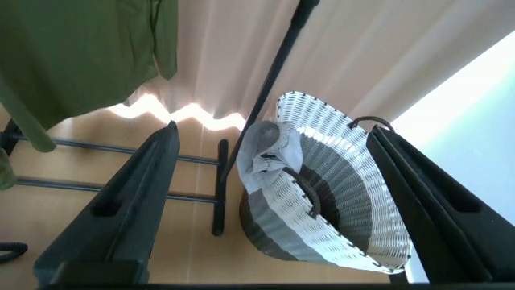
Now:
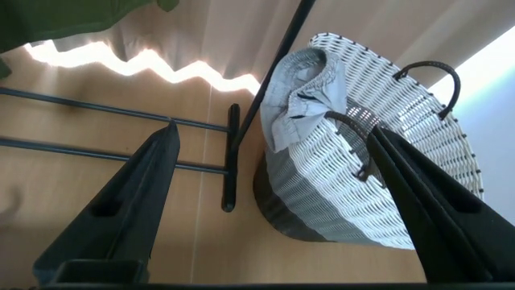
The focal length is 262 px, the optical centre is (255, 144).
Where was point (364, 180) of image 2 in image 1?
[315, 218]
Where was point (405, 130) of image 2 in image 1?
[360, 167]
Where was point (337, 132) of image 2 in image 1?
[293, 181]
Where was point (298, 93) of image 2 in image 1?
[261, 155]
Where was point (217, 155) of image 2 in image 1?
[208, 186]
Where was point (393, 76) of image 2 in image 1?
[348, 125]
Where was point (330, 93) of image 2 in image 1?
[285, 153]
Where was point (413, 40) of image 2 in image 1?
[373, 86]
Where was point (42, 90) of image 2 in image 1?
[61, 136]
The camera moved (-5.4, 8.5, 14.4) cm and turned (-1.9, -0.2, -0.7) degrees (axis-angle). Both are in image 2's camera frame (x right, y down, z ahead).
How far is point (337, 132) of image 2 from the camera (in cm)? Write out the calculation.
Same point in image 1: (293, 181)
Lens distortion: small
With the camera's turn undone = (293, 181) rotated by (1.9, 0.2, 0.7) degrees = (293, 173)
Disparity in x = 293 − 337 = -44 px
Pixels from centre = 293 − 255 = 38 px
Depth = (focal length × move right − pixels from centre × move ahead) / disparity = (262 × (-5.4) − 38 × 14.4) / (-44) = (-1414.8 − 547.2) / (-44) = -1962 / (-44) = 44.6 cm
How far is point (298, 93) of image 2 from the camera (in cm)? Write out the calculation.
Same point in image 1: (261, 155)
Lens distortion: small
With the camera's turn undone = (261, 155) rotated by (1.9, 0.2, 0.7) degrees = (262, 146)
Disparity in y = 146 − 93 = 53 px
Pixels from centre = 146 − 144 = 2 px
Depth = (focal length × move down − pixels from centre × move ahead) / disparity = (262 × 8.5 − 2 × 14.4) / 53 = (2227 − 28.8) / 53 = 2198.2 / 53 = 41.5 cm
